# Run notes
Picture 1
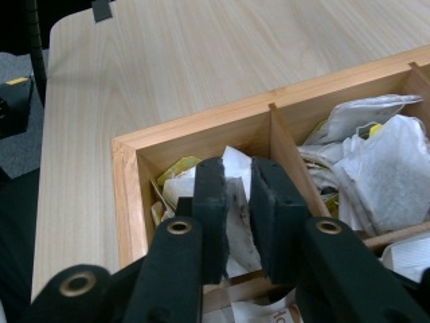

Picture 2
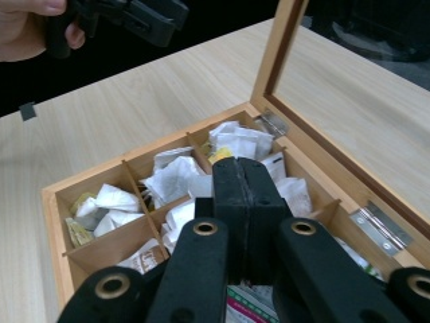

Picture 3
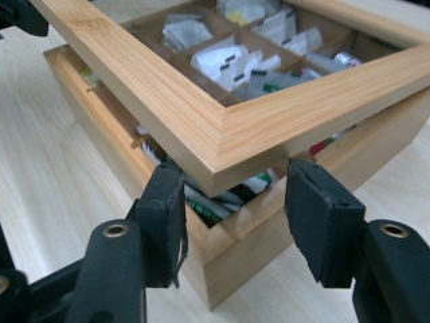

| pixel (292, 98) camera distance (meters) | 0.12 |
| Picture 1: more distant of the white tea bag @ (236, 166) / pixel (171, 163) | pixel (171, 163) |
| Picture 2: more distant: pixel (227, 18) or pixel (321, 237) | pixel (227, 18) |
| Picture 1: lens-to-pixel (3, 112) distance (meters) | 1.17 |
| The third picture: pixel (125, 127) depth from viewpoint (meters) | 0.18 |
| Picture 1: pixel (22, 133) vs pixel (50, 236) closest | pixel (50, 236) |
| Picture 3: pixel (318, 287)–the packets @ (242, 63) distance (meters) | 0.17 |
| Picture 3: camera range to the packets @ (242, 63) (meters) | 0.24 |
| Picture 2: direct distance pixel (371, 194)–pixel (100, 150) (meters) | 0.33 |
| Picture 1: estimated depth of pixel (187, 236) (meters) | 0.07 |
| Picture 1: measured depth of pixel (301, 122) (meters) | 0.15 |
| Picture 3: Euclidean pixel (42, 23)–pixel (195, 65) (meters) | 0.11 |
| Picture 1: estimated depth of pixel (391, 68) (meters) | 0.14 |
